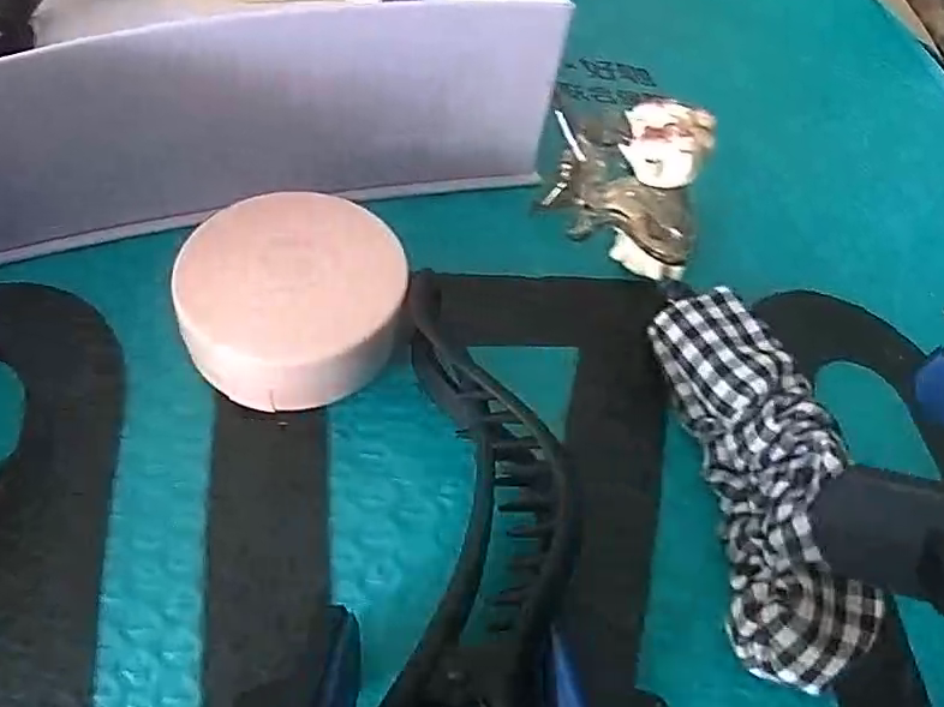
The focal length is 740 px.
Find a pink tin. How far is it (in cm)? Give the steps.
Pixel: (288, 315)
Opposite edges: (172, 302), (404, 302)
Size in the image = 404 − 172 = 232 px
Physical size ≈ 4.8 cm
Distance = focal length × physical size ÷ size in the image = 740 × 4.8 ÷ 232 = 15.3 cm
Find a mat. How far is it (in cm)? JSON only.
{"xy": [763, 75], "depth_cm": 28.3}
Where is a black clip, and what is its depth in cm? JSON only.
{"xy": [499, 495], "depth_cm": 15.1}
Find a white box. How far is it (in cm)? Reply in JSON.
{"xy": [246, 159], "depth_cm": 17.4}
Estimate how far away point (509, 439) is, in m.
0.151
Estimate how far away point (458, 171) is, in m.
0.199
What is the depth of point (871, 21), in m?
0.362
